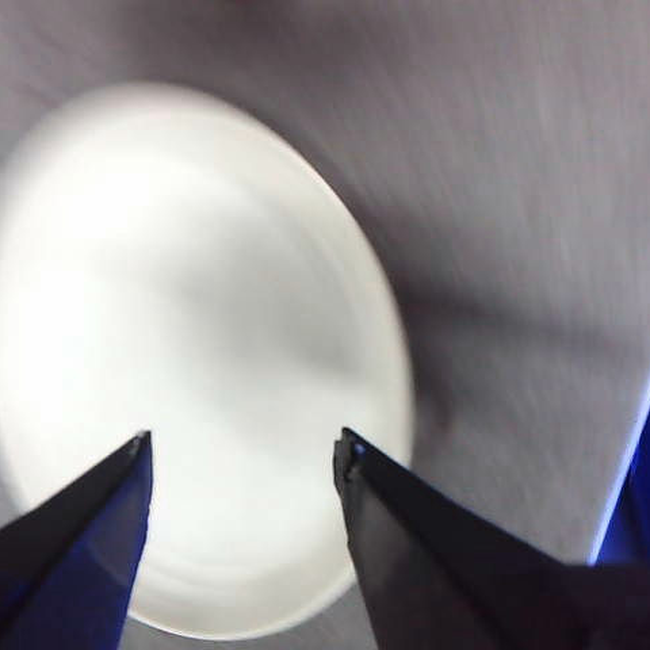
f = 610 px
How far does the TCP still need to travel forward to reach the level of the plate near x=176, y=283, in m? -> about 0.131 meters
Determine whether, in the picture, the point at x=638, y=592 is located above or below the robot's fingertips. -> below
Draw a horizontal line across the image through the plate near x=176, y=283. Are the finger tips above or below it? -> below
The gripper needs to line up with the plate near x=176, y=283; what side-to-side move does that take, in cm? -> left: 2.9 centimeters
